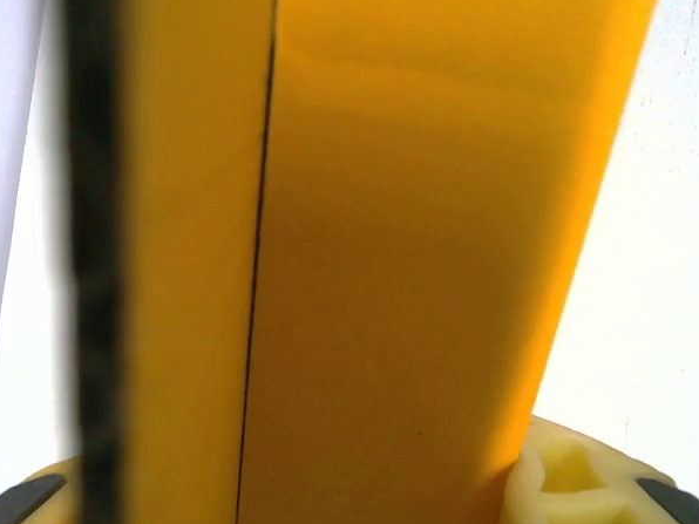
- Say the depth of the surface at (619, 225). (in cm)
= 19.0
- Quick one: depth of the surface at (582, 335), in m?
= 0.195
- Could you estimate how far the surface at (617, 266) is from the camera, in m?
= 0.190
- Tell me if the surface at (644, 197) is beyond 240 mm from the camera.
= No
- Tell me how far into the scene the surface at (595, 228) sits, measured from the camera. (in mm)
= 195
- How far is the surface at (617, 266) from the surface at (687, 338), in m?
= 0.036
